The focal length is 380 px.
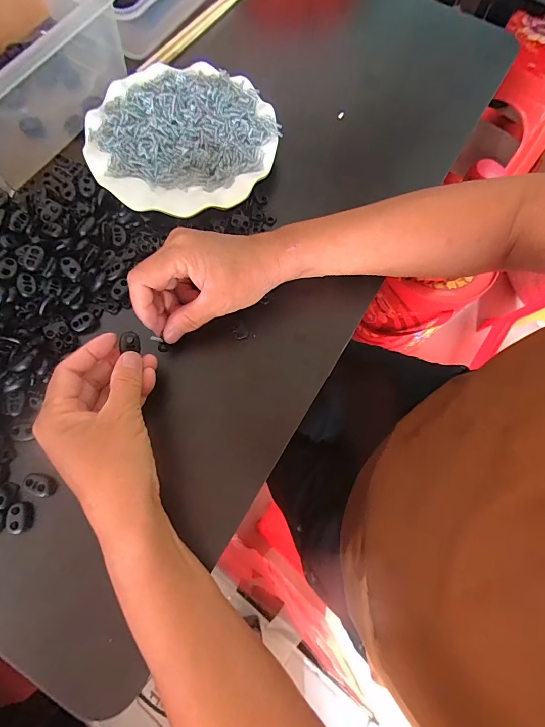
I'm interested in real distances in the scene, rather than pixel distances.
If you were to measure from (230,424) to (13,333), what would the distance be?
19.3 centimetres

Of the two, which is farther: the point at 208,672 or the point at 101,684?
the point at 101,684

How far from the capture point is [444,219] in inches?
12.14

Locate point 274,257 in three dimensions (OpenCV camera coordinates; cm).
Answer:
(0.1, -8.3, 29.9)

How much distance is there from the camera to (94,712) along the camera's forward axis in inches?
9.76

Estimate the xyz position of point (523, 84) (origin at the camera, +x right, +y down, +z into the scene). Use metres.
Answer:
(0.581, -0.647, 0.883)

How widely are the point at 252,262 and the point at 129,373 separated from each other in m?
0.123

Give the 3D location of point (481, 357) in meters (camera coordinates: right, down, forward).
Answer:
(0.577, -0.017, 1.050)

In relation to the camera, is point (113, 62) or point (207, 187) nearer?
point (207, 187)

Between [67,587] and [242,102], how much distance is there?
1.513 feet

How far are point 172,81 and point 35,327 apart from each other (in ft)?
0.928

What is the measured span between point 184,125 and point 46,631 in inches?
17.54

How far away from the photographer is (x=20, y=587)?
0.275m

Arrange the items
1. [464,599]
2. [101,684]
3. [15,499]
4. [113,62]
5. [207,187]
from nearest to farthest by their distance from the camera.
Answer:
[464,599] < [101,684] < [15,499] < [207,187] < [113,62]

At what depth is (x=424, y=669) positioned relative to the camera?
212 mm

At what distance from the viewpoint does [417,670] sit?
21.4 cm

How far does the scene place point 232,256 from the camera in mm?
286

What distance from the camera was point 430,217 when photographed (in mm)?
309

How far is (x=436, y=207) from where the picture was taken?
30.9 cm

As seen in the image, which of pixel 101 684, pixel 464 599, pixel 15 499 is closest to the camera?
pixel 464 599

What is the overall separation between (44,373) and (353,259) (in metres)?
0.270

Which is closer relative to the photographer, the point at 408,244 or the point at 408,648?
the point at 408,648

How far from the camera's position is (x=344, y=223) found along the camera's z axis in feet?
1.021
